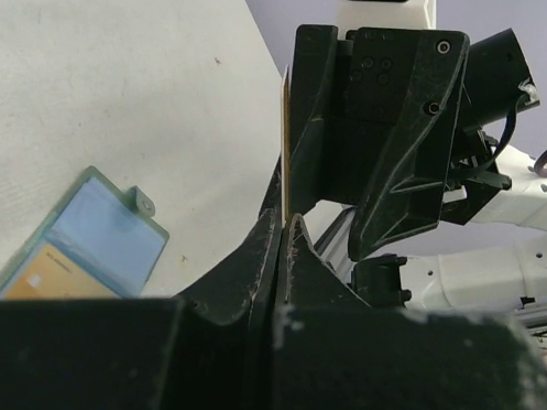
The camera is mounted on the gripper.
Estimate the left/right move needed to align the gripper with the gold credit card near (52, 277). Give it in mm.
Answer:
Left: 180 millimeters.
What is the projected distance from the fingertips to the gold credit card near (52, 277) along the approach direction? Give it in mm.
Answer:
59 millimeters.
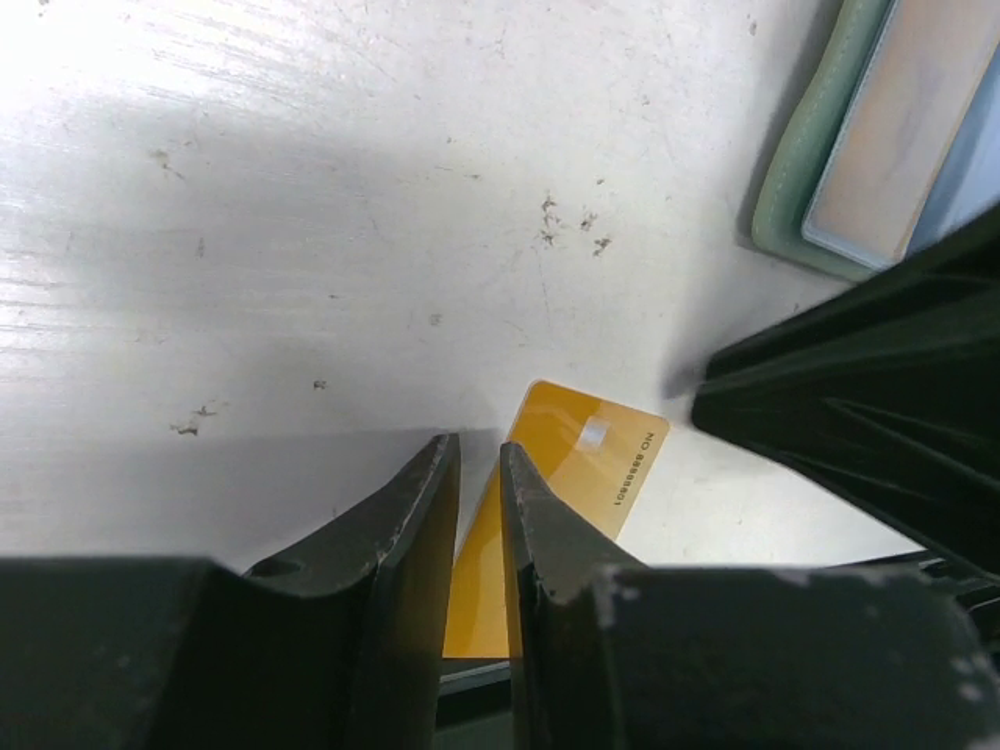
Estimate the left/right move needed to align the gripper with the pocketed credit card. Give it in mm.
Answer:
Right: 31 millimeters.
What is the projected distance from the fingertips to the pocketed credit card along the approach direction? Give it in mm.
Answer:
15 millimeters.
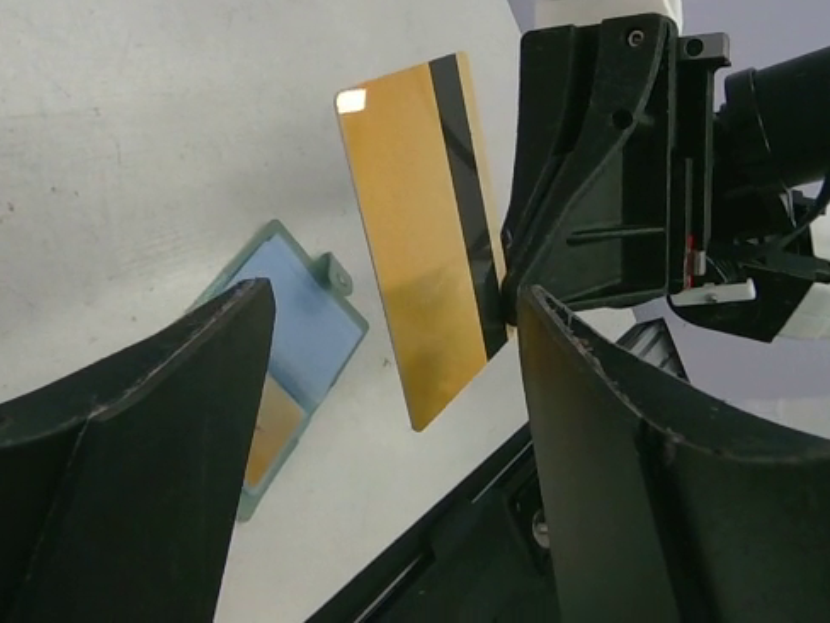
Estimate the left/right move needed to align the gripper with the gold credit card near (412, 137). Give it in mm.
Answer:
Right: 4 millimeters.
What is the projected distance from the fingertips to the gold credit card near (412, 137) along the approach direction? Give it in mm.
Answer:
31 millimeters.
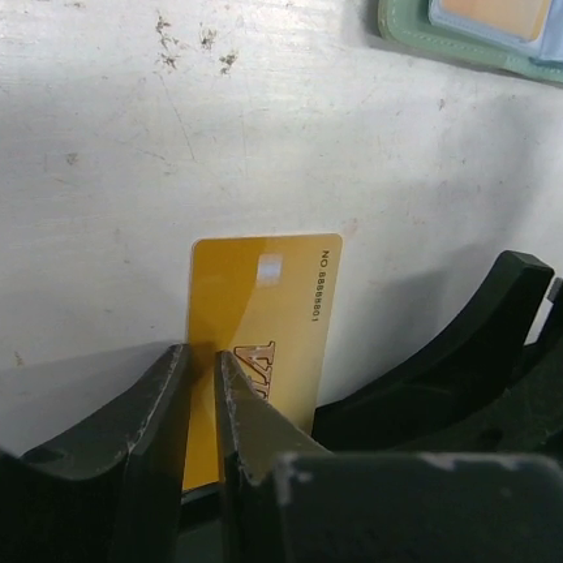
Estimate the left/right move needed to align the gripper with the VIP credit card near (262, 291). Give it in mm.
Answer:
Right: 18 millimeters.
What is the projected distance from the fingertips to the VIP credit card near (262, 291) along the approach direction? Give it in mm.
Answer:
21 millimeters.
